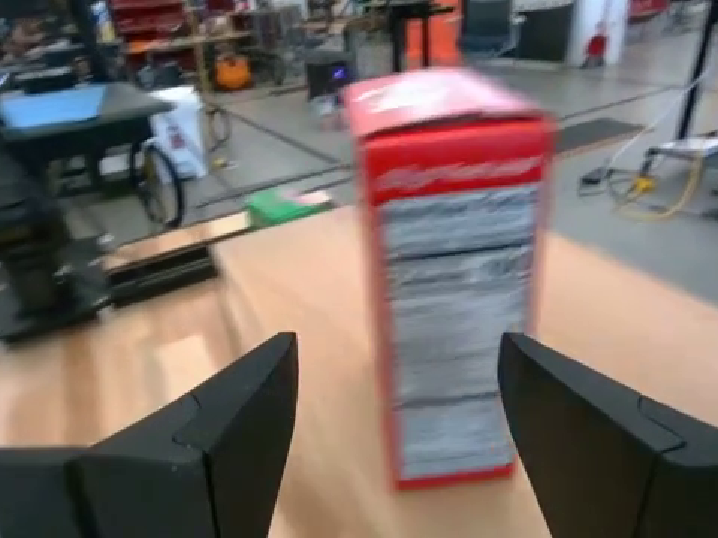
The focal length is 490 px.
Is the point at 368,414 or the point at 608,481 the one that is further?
the point at 368,414

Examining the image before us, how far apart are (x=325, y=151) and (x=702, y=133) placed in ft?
8.368

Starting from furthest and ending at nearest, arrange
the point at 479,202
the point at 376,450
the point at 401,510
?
1. the point at 376,450
2. the point at 401,510
3. the point at 479,202

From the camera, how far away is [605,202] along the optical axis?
262.6 cm

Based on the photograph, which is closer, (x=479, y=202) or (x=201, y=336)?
(x=479, y=202)

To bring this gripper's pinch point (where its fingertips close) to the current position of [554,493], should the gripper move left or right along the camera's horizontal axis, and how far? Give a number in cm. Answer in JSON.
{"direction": "right", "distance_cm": 2.4}

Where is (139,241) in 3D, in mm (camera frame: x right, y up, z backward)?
(-319, 40, -701)

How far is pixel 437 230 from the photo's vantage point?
12.8 centimetres

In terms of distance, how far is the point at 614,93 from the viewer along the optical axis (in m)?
4.460

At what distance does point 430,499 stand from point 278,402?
0.318 ft

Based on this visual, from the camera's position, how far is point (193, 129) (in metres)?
3.354

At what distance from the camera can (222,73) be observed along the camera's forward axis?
5.268m

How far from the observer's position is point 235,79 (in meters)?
5.345

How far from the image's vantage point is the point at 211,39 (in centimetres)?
501.1

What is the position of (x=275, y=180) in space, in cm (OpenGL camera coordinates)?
(-56.9, 61.0, -332.3)

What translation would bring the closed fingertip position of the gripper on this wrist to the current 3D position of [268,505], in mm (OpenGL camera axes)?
(-26, -22, 26)

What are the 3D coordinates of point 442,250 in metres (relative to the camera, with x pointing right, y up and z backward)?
(0.022, 0.005, -0.130)

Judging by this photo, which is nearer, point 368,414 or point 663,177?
point 368,414

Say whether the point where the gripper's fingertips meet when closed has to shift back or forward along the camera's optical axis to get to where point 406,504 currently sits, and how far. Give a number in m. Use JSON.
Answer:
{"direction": "forward", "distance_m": 0.049}

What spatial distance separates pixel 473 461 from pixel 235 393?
117 mm

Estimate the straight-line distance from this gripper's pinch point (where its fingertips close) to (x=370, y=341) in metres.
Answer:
0.125

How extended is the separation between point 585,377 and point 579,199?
2898mm

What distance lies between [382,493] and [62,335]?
48.1 centimetres

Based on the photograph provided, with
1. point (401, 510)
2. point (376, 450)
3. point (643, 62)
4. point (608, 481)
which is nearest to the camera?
point (608, 481)

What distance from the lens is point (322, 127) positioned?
432.8 centimetres

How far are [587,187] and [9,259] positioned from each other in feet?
9.552

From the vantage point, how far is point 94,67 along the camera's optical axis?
1.226 meters
